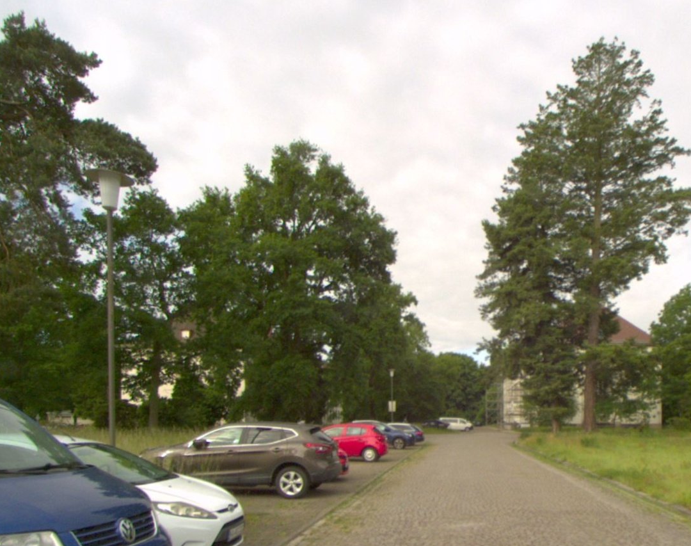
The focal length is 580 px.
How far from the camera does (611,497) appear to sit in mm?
11049

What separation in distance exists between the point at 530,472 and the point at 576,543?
10584 mm

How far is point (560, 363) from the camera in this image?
136ft

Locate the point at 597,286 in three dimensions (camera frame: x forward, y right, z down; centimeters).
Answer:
(4157, 1887, 54)

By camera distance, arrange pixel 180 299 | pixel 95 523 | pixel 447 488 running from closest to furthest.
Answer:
pixel 95 523
pixel 447 488
pixel 180 299

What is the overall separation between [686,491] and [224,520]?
914cm

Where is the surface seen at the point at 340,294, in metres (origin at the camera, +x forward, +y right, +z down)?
(62.97, 0.18, 2.30)

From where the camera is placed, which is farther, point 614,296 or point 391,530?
point 614,296

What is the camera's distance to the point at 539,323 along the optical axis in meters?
40.7

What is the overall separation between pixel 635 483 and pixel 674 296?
61735 mm

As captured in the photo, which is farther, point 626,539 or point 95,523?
point 626,539

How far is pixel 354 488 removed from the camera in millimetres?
14363

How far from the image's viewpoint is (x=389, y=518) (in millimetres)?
9537

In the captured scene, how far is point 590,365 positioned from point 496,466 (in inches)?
1027

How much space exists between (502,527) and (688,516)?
3296 millimetres

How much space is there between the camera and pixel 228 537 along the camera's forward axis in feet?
21.3

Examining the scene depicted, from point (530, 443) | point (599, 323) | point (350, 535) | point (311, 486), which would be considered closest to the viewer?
point (350, 535)

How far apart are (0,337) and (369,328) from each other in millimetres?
29828

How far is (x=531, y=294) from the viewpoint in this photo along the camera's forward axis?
42.8 meters

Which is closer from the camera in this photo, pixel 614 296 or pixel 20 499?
pixel 20 499

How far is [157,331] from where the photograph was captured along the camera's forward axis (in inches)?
1522

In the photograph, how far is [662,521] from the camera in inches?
327

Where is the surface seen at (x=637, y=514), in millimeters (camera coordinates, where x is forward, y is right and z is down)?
(8980, 5210, 4133)
